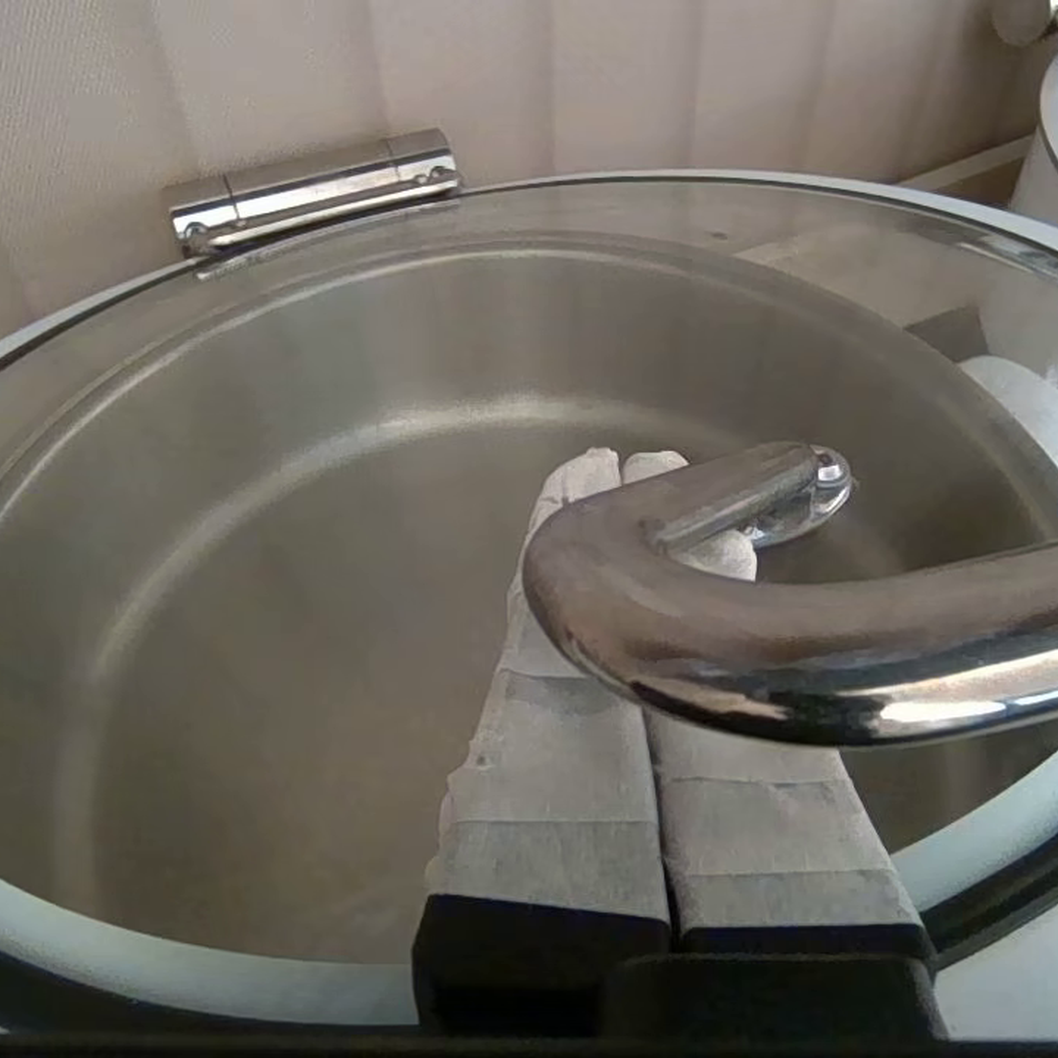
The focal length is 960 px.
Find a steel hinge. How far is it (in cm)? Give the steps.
Pixel: (235, 207)
Edges: (173, 224), (452, 153)
Span in pixels = √((452 - 173)² + (224 - 153)²) = 288 px
Actual span ≈ 11.3 cm
Depth = focal length · actual span / span in pixels = 960 · 11.3 / 288 = 37.7 cm
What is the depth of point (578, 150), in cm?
43.3
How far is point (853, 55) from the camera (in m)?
0.467
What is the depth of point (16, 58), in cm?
31.8
